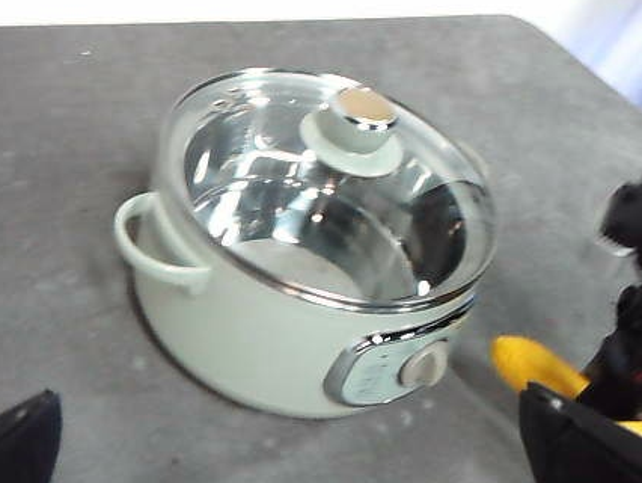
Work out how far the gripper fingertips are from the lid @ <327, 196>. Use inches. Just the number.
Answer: 17
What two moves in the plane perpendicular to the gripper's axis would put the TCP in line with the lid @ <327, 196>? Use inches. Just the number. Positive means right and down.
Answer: (1, 3)
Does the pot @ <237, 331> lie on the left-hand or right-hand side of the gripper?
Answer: left
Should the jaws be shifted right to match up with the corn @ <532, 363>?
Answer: yes
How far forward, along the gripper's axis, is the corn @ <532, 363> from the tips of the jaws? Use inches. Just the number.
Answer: 13
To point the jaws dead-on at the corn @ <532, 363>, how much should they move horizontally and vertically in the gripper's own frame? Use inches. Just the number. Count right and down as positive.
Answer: (7, 6)
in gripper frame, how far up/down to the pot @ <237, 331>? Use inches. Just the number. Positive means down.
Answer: 4
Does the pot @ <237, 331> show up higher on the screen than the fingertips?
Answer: yes
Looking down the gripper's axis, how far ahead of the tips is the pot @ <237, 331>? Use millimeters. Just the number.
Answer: 261
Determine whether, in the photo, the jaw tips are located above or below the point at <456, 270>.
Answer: below
